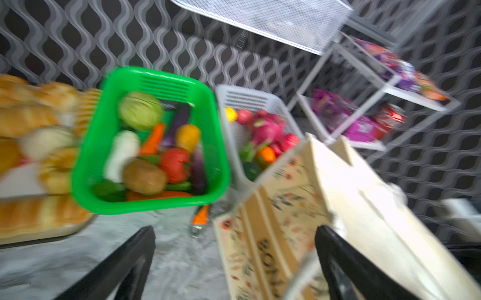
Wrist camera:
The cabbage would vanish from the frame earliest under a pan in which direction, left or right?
Right.
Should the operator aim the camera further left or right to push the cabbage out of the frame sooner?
Right.
